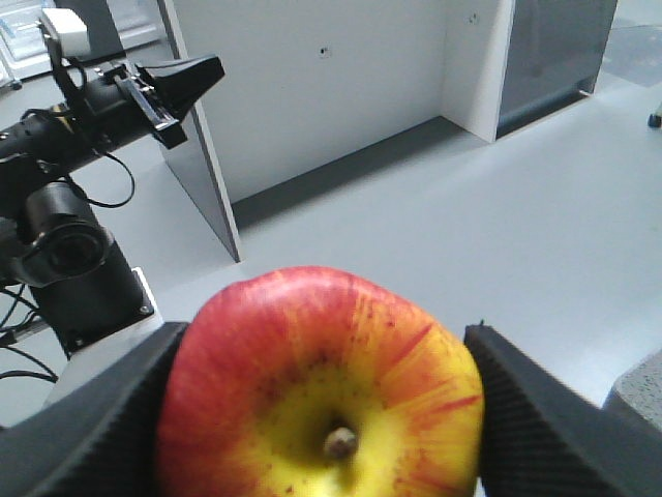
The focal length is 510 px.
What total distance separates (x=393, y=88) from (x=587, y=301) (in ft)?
3.756

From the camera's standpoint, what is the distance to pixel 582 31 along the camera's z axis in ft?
6.966

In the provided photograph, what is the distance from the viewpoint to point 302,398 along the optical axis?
0.313 ft

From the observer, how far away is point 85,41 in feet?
1.419

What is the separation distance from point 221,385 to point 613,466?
0.062 metres

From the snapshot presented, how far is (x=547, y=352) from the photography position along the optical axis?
1.391 metres

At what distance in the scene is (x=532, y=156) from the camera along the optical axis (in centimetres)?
206.5

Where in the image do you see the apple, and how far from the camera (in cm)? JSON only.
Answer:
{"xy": [322, 384], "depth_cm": 9.6}

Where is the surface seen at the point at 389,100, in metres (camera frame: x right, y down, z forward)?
(0.243, -0.556, 2.179)

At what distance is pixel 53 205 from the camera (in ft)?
1.490

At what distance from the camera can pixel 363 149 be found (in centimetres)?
220.3

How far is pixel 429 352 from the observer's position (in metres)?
0.099

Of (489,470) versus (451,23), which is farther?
(451,23)

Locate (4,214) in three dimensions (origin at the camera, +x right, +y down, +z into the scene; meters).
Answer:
(-0.281, -0.015, 0.443)

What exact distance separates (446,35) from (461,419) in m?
2.267

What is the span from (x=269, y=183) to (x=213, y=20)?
0.672 m

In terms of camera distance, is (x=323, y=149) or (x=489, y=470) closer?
(x=489, y=470)
